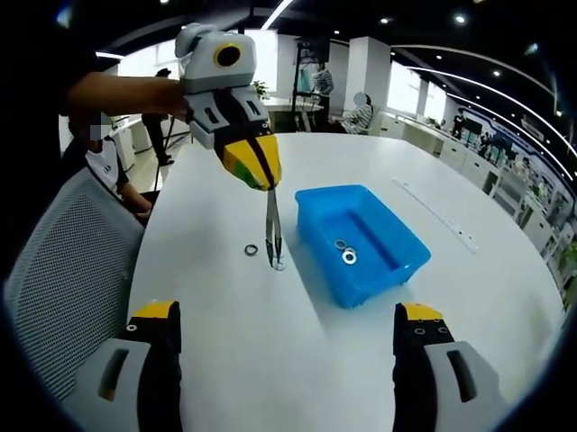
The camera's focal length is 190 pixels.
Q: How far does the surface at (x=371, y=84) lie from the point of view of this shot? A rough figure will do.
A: roughly 3086 millimetres
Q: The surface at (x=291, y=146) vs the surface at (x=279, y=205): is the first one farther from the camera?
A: yes
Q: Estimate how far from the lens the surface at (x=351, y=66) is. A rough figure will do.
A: roughly 3076 millimetres
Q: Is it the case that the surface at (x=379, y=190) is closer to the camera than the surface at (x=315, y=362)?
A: no
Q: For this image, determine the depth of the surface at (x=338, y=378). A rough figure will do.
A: roughly 125 millimetres
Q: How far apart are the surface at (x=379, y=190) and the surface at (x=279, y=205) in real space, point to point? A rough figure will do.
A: roughly 236 millimetres
